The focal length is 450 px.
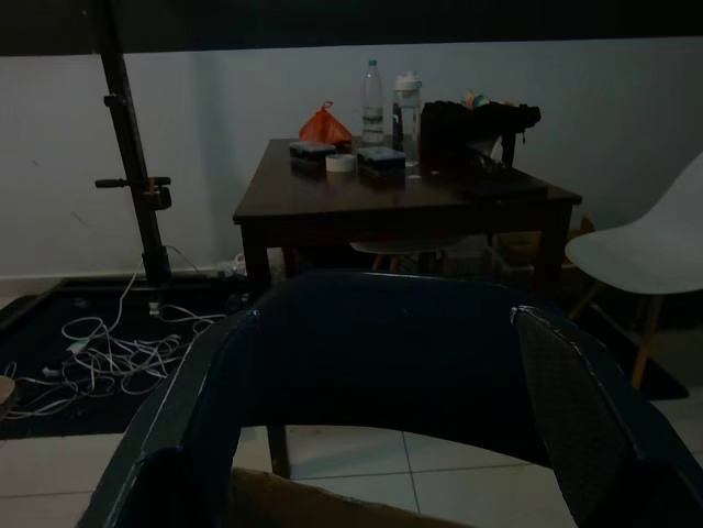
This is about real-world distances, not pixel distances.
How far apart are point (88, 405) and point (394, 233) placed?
109.5cm

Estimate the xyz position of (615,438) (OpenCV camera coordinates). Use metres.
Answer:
(0.042, 0.028, 0.071)

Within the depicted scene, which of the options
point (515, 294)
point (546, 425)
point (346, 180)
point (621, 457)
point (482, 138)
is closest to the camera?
point (621, 457)

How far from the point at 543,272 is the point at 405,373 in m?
0.596

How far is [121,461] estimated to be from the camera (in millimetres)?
64

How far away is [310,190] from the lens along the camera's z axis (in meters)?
1.011

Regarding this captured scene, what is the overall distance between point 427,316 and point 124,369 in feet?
4.314

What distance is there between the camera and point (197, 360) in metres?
0.079

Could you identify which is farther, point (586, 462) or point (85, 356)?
point (85, 356)

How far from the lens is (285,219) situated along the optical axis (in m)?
0.871

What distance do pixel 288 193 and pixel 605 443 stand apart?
96.7 cm

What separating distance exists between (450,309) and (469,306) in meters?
0.021

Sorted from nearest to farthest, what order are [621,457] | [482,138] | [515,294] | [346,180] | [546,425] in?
[621,457] → [546,425] → [515,294] → [346,180] → [482,138]

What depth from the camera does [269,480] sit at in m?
0.454

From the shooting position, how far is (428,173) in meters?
1.134

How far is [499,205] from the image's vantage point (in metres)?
0.900

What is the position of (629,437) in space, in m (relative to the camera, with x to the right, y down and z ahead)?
(0.043, 0.027, 0.068)

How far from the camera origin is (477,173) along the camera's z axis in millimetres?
1113

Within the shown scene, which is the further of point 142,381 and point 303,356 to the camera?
point 142,381

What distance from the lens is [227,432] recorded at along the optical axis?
0.085 meters

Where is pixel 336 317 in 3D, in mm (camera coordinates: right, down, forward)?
(-13, 65, 524)

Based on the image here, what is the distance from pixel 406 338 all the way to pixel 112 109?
4.845 feet

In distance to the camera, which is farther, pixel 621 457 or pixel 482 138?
pixel 482 138
